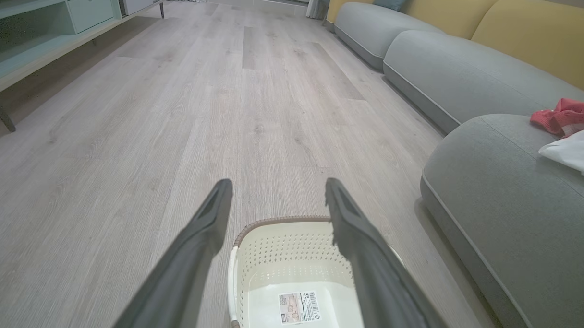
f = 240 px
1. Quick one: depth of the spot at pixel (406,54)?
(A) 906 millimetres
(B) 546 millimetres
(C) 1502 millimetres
C
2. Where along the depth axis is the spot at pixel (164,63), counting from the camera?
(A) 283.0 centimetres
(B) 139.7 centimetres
B
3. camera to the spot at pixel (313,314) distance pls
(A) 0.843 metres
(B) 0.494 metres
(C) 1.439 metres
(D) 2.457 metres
B
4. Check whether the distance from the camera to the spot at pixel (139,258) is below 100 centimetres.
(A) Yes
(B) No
A
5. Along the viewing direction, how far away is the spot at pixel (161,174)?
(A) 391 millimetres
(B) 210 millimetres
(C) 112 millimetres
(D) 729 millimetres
D
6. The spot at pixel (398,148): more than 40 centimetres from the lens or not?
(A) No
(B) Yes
B
